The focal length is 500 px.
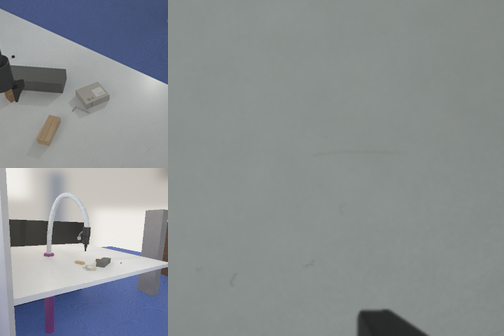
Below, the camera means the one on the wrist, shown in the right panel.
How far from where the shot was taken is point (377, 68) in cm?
16.6

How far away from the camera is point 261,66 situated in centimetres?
15.8

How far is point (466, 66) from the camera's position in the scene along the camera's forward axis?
172 mm

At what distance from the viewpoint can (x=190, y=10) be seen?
0.489 ft

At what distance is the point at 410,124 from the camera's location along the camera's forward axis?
17.3 cm

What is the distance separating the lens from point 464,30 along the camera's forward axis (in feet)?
0.56
